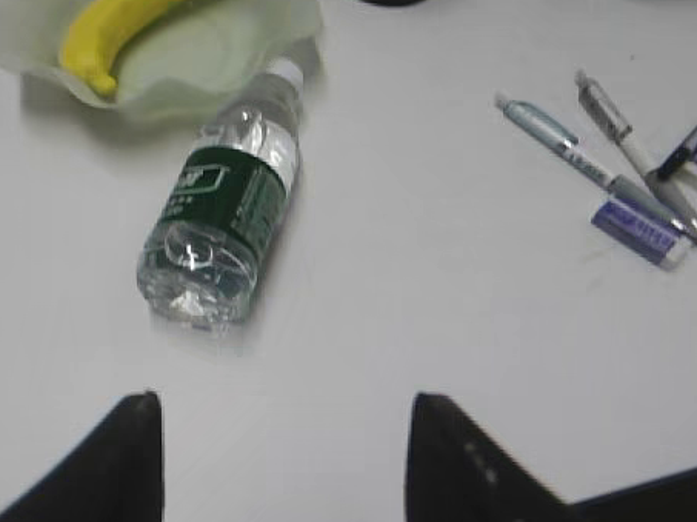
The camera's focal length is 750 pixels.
<question>For the sentence 'the bottle near (206, 245) is ___ than the blue-and-white eraser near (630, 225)', which word would give a correct statement, smaller or bigger?</question>
<answer>bigger</answer>
<question>Suppose each object is pasted where the other one was. Is the blue-and-white eraser now to the left or right of the bottle near (206, 245)?</question>
<answer>left</answer>
<question>Taking horizontal pixel position as a number rising toward the right, does the bottle near (206, 245) score higher than the blue-and-white eraser?</question>
<answer>no</answer>
<question>If a label said the blue-and-white eraser is shorter than the bottle near (206, 245), would the label be inaccurate?</question>
<answer>no</answer>
